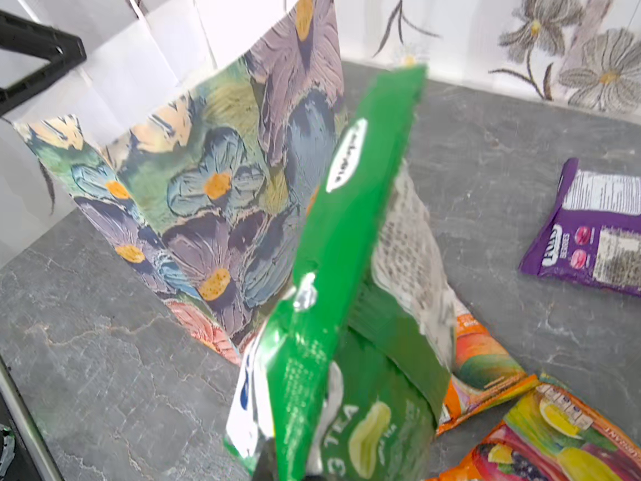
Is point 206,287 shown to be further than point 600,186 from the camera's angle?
No

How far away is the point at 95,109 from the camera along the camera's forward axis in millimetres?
269

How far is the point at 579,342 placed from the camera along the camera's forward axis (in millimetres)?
361

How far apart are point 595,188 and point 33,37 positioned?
1.657 feet

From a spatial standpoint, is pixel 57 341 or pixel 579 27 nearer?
pixel 57 341

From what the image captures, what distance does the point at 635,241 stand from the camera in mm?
379

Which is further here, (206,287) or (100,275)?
(100,275)

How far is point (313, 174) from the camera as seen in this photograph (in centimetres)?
32.8

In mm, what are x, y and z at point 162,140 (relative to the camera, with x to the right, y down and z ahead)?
(-83, -49, 192)

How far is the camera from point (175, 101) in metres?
0.189

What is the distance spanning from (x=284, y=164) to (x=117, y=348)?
0.311m

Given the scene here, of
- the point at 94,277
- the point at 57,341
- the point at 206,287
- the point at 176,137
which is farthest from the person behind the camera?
the point at 94,277

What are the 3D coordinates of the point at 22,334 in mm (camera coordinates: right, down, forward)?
(-393, 115, 457)

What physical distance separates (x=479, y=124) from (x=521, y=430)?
0.388m

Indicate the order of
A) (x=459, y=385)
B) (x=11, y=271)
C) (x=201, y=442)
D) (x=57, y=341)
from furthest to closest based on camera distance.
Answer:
(x=11, y=271) > (x=57, y=341) > (x=201, y=442) > (x=459, y=385)

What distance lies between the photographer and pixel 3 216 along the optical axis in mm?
551

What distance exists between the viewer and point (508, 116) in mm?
556

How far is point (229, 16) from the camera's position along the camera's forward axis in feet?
1.048

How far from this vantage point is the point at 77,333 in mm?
444

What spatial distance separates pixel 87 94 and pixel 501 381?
389mm

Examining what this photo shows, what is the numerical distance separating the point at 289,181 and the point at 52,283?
0.428 m

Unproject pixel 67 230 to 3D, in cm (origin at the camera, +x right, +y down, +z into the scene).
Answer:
(-40.4, -1.5, 56.4)

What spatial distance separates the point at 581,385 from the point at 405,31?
55.7 cm
